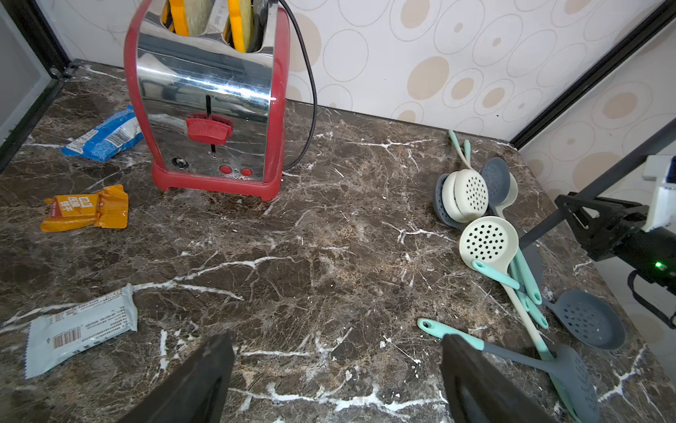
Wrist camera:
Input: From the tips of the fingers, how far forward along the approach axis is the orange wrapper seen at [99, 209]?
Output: About 214 mm.
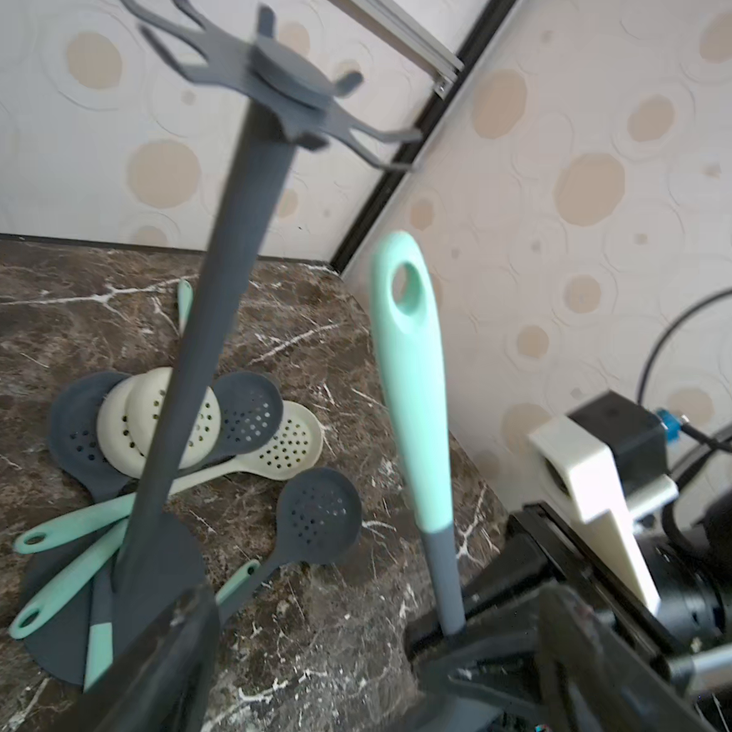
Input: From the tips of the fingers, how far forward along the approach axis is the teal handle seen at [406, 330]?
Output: About 45 mm.
